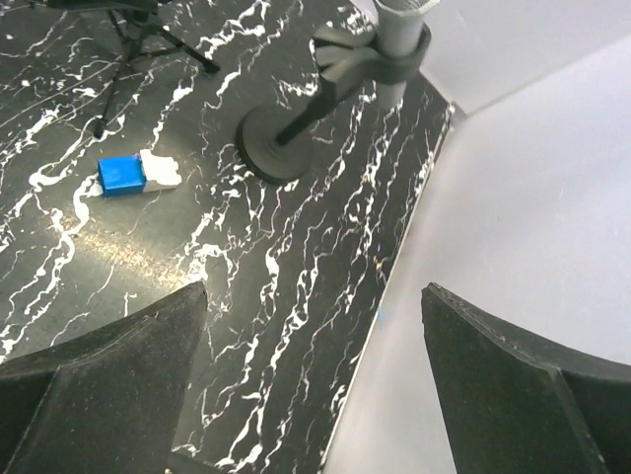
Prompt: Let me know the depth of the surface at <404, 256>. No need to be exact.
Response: About 62 centimetres.

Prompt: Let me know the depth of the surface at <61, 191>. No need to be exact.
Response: About 39 centimetres.

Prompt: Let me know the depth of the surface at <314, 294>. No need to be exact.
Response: About 52 centimetres.

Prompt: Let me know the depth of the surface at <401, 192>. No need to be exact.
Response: About 64 centimetres.

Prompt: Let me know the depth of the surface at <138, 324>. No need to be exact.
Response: About 10 centimetres.

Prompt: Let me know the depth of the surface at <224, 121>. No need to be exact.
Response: About 50 centimetres.

